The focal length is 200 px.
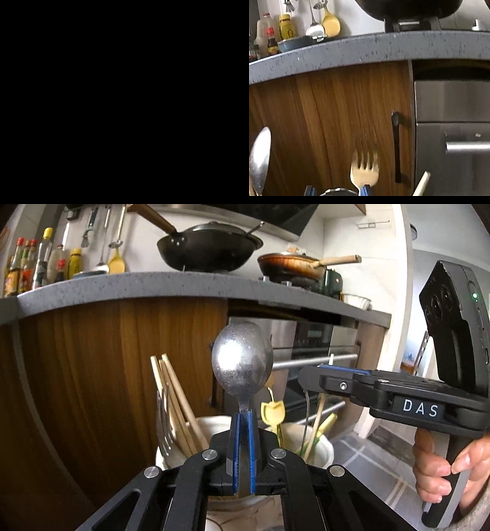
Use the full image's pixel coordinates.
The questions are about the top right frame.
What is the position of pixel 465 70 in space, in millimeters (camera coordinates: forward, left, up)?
(365, -186, 60)

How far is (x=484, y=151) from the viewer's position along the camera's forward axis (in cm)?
31.1

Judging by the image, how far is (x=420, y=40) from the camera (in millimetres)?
302

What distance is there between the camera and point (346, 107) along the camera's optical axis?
383 millimetres

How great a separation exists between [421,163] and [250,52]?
68.0 cm

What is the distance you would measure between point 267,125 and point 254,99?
69 millimetres

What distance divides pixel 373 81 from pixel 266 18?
2.564ft

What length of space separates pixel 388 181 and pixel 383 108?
0.162m

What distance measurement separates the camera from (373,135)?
38.8 centimetres

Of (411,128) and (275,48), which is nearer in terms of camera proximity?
(411,128)

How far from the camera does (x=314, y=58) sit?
33.7 cm

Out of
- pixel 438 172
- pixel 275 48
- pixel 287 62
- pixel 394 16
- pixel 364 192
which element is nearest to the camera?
pixel 364 192

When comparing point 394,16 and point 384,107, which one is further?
point 394,16

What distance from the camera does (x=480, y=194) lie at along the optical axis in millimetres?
377

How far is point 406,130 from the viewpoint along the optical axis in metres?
0.374

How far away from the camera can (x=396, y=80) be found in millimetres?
354

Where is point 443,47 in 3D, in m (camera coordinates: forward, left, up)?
(0.298, -0.116, 0.082)
